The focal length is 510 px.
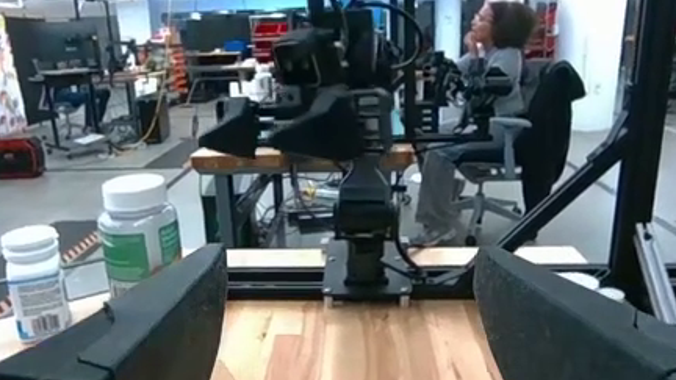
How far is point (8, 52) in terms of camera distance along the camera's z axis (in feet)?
16.872

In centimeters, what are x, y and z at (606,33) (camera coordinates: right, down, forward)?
(241.0, -141.0, 462.1)

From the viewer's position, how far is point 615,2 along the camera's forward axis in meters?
4.534

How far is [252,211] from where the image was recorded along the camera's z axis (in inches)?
89.81

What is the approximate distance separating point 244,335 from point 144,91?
215.62 inches

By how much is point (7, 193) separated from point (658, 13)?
16.407 ft

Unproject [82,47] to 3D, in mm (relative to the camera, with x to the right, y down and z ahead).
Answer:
(-2779, -1545, 5323)

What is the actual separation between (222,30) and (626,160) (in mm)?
5324

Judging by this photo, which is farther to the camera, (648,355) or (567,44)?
(567,44)

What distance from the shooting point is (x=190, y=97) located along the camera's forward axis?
5.709 metres

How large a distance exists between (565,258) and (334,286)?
37.5 centimetres

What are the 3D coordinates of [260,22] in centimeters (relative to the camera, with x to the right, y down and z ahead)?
(-83.2, -178.8, 534.5)

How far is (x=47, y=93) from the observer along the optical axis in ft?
17.140

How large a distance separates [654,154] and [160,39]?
217.09 inches

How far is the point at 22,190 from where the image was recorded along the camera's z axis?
4.382 metres

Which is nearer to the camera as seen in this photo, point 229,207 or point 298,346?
point 298,346

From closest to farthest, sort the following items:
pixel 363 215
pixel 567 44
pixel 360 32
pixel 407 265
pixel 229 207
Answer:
1. pixel 360 32
2. pixel 363 215
3. pixel 407 265
4. pixel 229 207
5. pixel 567 44

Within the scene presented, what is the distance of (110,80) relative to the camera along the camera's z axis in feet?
17.702

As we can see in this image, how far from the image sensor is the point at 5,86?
513.6 cm

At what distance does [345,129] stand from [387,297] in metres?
0.336

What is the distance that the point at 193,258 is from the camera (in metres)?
0.095

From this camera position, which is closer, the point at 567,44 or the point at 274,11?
the point at 567,44

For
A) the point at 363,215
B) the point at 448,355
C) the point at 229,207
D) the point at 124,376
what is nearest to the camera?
the point at 124,376
